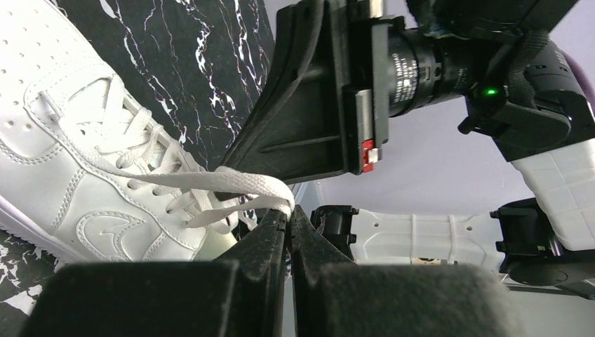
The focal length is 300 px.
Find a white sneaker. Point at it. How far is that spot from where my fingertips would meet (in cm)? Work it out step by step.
Where the fingertips would meet: at (287, 207), depth ≈ 14.9 cm
White sneaker: at (95, 168), depth ≈ 17.1 cm
Ahead = object depth - fingertip depth = 17.1 - 14.9 = 2.2 cm
Right of the fingertips ≈ -10.9 cm
Down from the fingertips ≈ -1.9 cm
Straight-line distance = sqrt(ahead^2 + right^2 + down^2) = sqrt(2.2^2 + (-10.9)^2 + (-1.9)^2) = 11.3 cm
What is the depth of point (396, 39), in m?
0.186
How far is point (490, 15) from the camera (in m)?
0.172
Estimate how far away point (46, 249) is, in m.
0.202
